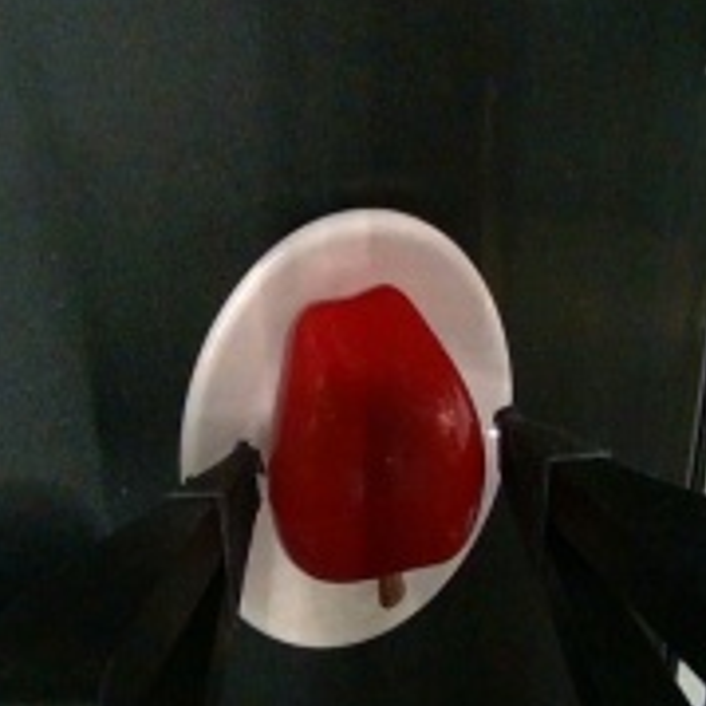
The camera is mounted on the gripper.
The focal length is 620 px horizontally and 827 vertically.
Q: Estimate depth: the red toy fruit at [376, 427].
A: The distance between the lens and the red toy fruit at [376, 427] is 13.6 cm.
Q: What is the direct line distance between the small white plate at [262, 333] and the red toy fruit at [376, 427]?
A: distance from the small white plate at [262, 333] to the red toy fruit at [376, 427] is roughly 3.8 cm
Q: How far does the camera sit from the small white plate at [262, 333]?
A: The distance between the lens and the small white plate at [262, 333] is 15.6 cm.
